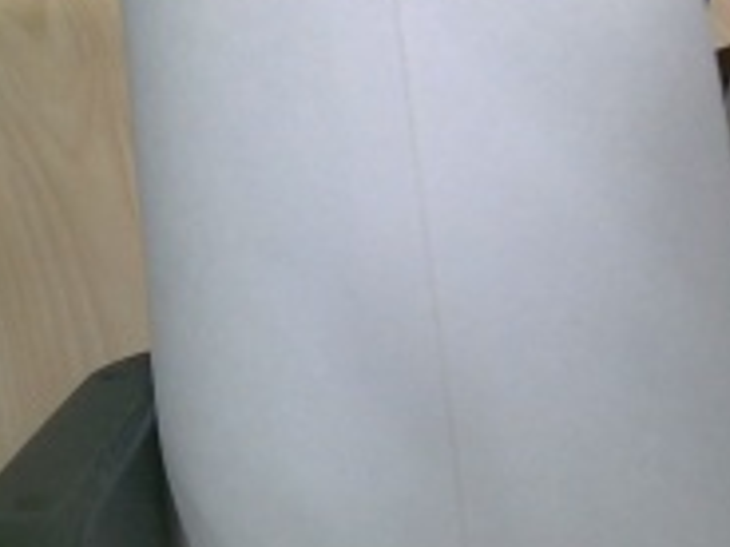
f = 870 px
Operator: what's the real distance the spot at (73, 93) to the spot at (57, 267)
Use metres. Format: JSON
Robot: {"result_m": 0.075}
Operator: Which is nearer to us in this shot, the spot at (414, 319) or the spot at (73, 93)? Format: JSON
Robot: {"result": "spot at (414, 319)"}
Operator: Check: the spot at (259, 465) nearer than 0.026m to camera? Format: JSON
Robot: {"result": false}
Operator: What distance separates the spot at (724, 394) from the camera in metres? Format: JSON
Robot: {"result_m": 0.058}
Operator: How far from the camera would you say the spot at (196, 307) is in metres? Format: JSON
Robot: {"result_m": 0.063}
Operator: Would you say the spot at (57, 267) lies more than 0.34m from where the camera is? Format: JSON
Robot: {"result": false}
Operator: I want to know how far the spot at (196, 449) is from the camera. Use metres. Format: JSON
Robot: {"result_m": 0.063}
